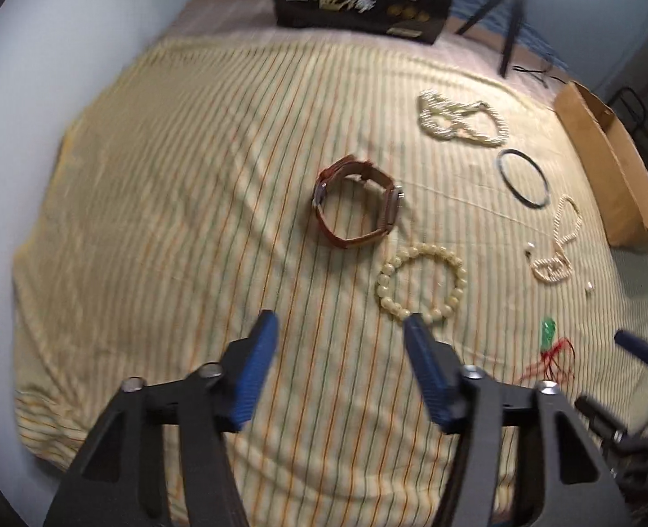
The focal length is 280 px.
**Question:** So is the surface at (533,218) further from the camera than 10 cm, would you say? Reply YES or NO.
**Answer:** YES

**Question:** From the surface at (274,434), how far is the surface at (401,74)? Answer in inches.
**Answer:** 13.5

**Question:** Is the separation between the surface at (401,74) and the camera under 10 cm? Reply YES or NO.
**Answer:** NO

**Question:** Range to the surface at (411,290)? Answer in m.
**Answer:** 0.176

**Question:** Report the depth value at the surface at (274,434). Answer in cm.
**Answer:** 14.3

